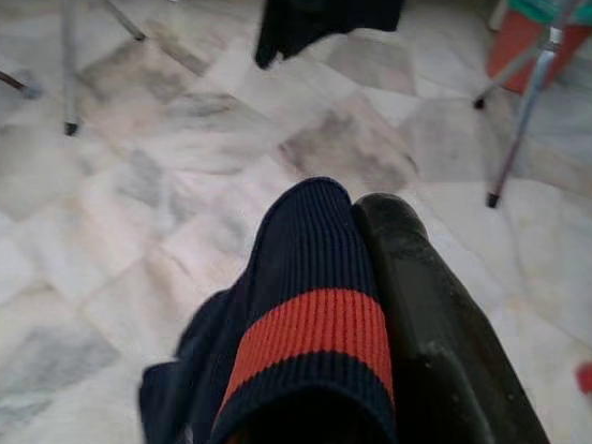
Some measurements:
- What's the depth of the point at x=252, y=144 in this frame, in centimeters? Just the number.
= 109.5
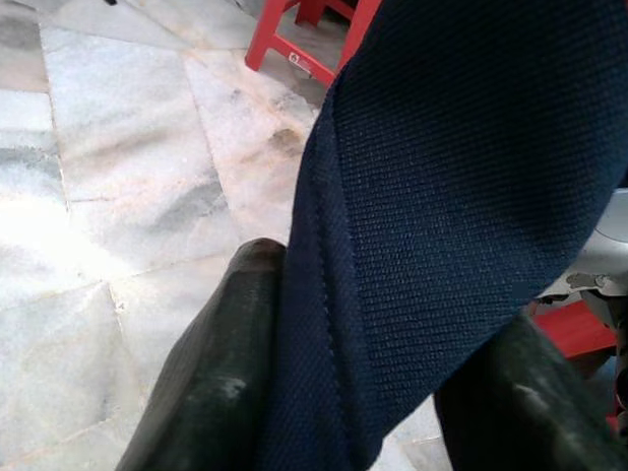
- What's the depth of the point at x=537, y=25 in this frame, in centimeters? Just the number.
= 5.7
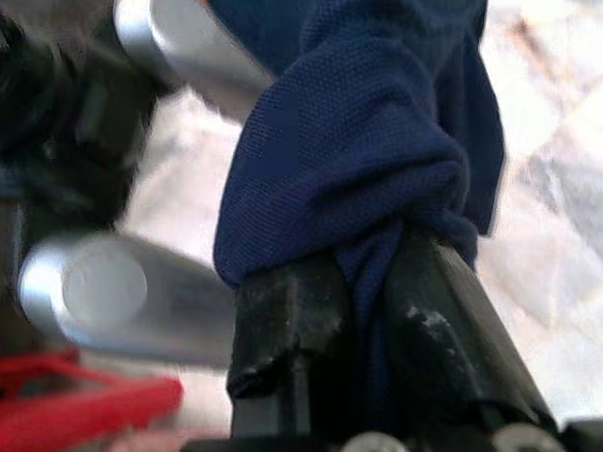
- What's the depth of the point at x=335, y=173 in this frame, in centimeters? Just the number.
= 6.1
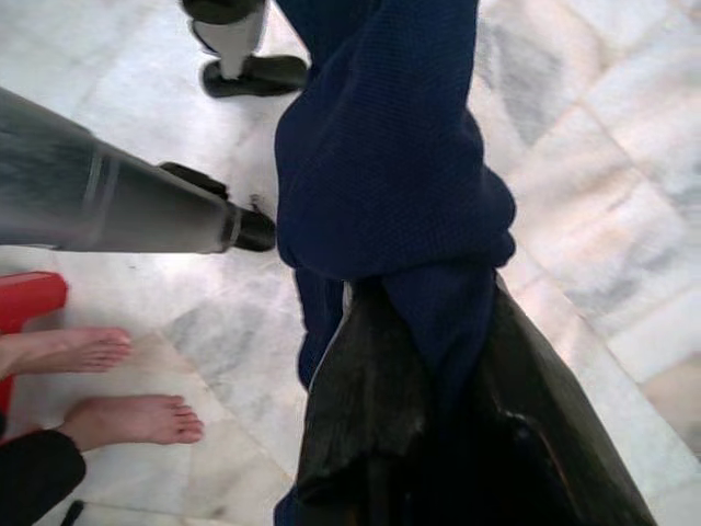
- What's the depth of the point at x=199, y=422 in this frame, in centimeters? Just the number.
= 83.4
